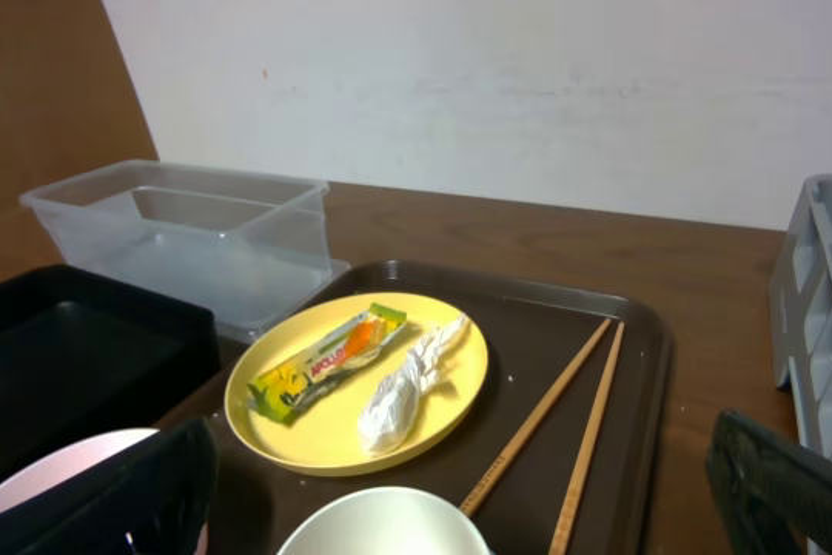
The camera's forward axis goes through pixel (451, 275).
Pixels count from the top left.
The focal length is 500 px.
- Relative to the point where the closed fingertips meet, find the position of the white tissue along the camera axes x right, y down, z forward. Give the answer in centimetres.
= (-3.7, 4.9, 20.6)
